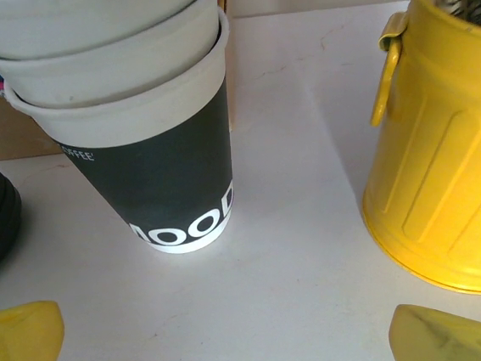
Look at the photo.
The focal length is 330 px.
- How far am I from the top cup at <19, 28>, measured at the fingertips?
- 9.1 cm
